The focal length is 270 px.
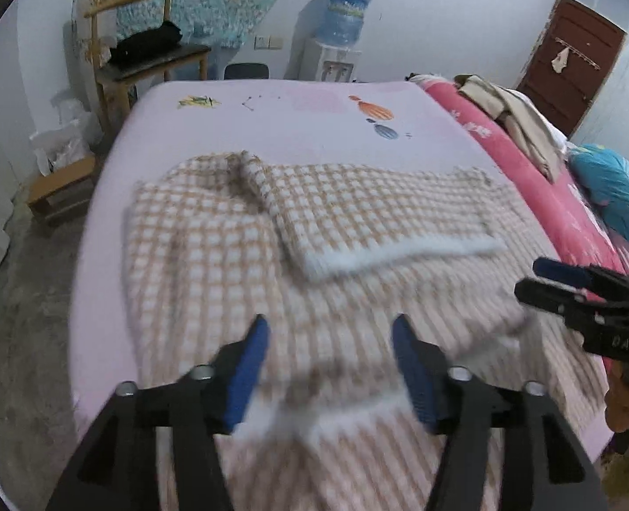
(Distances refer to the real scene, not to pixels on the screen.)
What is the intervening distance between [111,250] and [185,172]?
95mm

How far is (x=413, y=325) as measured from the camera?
165 millimetres

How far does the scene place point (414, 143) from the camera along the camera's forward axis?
1.234 ft

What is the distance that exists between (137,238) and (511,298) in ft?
1.012

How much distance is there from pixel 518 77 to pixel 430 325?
10.591 feet

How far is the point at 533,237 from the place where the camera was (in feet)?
0.833

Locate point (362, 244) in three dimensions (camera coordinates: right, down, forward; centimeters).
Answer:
(3.3, -0.8, 18.7)

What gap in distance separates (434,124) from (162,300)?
0.494 metres

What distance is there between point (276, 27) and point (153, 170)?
1564mm

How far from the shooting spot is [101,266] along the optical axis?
17.6 centimetres

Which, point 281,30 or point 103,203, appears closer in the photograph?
point 103,203

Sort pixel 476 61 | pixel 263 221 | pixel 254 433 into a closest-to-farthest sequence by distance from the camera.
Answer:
pixel 254 433, pixel 263 221, pixel 476 61

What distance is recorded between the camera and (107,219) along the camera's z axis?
0.202m

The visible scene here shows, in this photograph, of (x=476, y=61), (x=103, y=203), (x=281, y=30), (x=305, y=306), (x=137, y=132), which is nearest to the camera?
(x=305, y=306)

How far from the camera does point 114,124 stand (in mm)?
947

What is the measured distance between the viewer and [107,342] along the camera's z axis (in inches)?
5.77

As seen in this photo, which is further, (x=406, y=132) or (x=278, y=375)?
(x=406, y=132)

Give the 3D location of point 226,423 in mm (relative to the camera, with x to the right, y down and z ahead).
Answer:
(-25, 47, 62)

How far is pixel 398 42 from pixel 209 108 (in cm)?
172.4

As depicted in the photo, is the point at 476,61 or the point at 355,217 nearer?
the point at 355,217

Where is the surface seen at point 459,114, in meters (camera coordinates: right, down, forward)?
(0.310, -0.309, 0.468)

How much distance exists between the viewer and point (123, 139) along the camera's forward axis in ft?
0.892

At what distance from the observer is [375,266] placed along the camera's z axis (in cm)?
18.1
